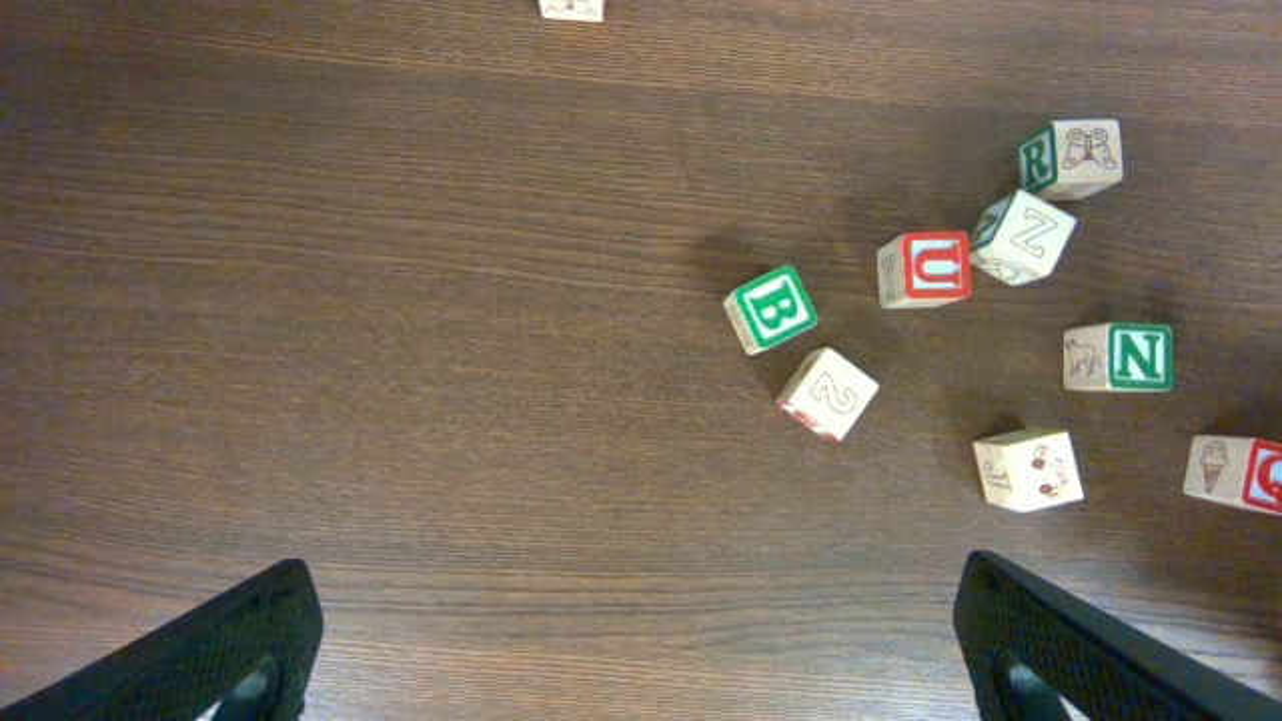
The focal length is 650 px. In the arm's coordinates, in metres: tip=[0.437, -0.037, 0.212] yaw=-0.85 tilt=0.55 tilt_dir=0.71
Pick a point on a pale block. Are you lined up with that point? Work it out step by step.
Pale block: at (830, 391)
Spot straight below the gripper: (634, 474)
Gap right in the image ≈ 0.086 m
Gap up in the image ≈ 0.040 m
Image right, in the arm's axes = (cos(yaw), sin(yaw)) = (cos(-0.85), sin(-0.85)) = (0.660, -0.751)
Image up, in the arm's axes = (-sin(yaw), cos(yaw)) = (0.751, 0.660)
Move = gap right · image right + gap up · image up = 0.086 · (0.660, -0.751) + 0.040 · (0.751, 0.660) = (0.087, -0.038) m
New position = tip + move = (0.437, -0.037) + (0.087, -0.038) = (0.524, -0.075) m
Distance to move = √(0.087² + (-0.038)²) = 0.095 m
Lined up (within 0.02 m)? 0.095 ≥ 0.02, so no
